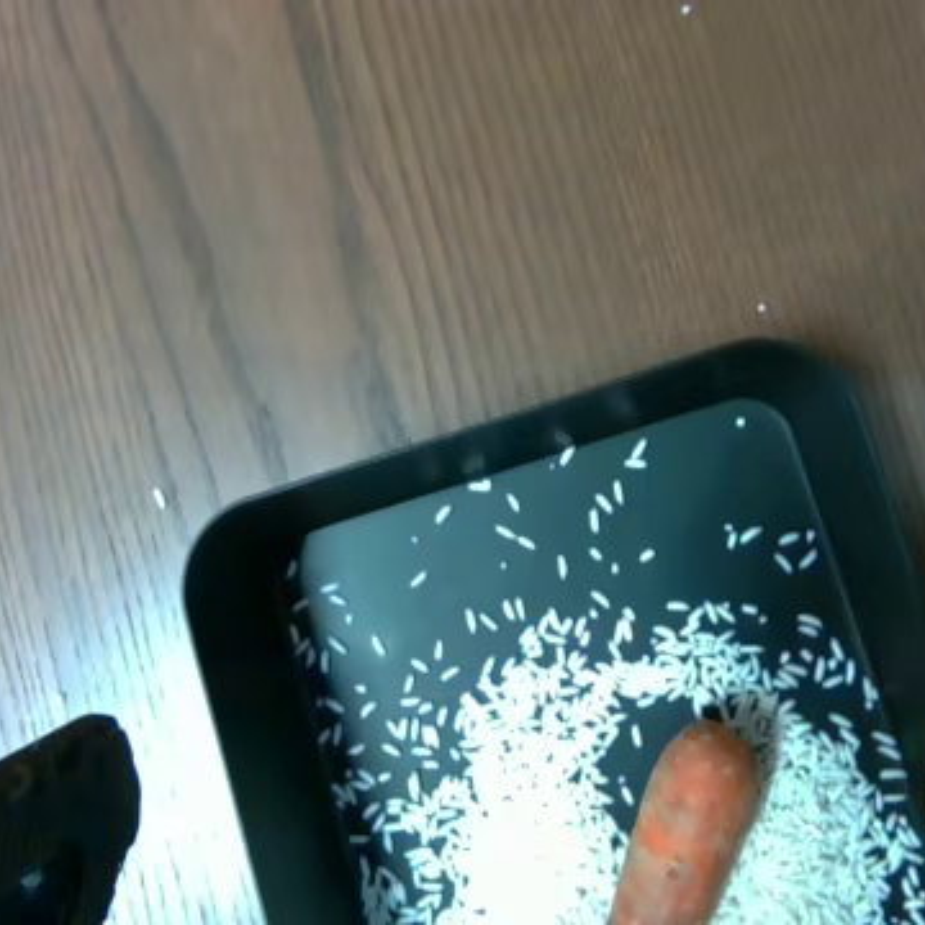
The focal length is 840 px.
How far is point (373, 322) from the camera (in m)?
0.27
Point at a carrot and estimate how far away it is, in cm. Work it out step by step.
Location: (700, 797)
Edges: (637, 816), (738, 845)
Apparent size = sqrt((738 - 637)^2 + (845 - 816)^2) = 105 px
Actual size: about 2.8 cm
Distance from the camera = focal length * actual size / apparent size = 840 * 2.8 / 105 = 22.4 cm
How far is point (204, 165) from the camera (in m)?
0.28
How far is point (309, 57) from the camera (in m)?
0.28
